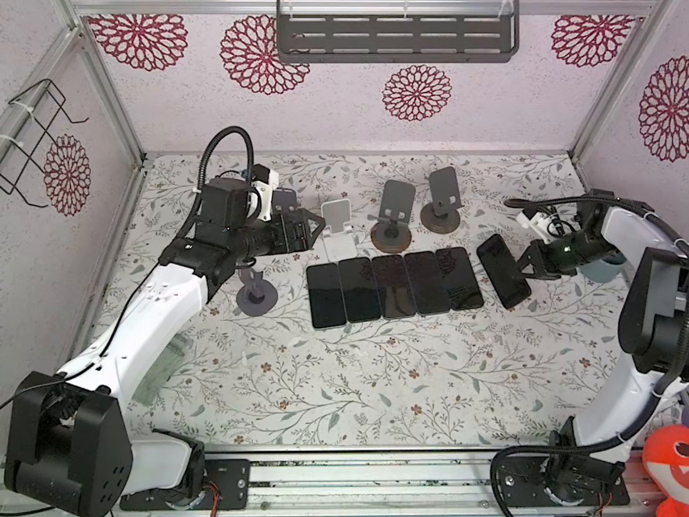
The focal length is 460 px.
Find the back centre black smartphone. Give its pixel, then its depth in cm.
(330, 312), 94.8 cm
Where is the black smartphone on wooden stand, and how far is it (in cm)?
(359, 284), 99.5 cm
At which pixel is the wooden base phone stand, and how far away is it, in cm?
(391, 234), 106.1 cm
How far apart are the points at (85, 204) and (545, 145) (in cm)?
116.7
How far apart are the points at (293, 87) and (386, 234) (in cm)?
42.1
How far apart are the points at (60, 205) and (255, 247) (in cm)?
51.2
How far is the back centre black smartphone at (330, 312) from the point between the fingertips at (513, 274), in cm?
37.6
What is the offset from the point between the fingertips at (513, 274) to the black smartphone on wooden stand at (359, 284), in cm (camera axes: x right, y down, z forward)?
-30.6, 3.2, 6.0
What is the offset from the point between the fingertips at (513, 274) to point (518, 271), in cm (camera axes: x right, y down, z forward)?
0.5, -0.8, -1.2
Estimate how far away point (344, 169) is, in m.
1.22
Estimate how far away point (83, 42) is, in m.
0.98
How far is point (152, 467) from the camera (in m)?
0.57
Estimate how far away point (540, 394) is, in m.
0.85
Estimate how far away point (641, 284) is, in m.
0.54
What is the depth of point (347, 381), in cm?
86.4
